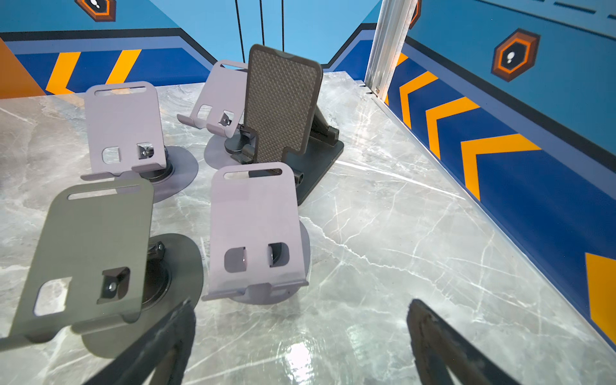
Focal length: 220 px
- forward gap from the jaw tips along the gripper's axis to the grey stand near <107, 342>: 2.4 centimetres
- fingertip-to-grey stand near <107, 342> lateral offset: Left: 13.2 centimetres
- the grey stand near <107, 342> above/below tool axis (wrist cam): Down: 6.6 centimetres
